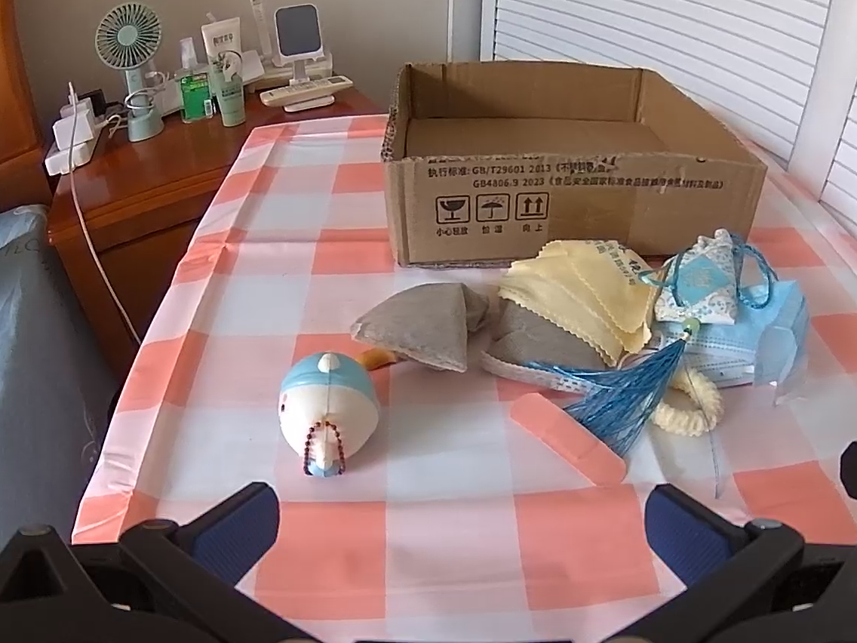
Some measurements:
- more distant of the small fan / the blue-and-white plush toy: the small fan
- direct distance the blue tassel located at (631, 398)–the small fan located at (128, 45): 78.8 cm
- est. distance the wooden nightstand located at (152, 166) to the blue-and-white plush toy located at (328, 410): 57.5 cm
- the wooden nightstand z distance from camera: 60.9 cm
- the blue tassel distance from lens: 26.5 cm
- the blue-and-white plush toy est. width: 4.2 cm
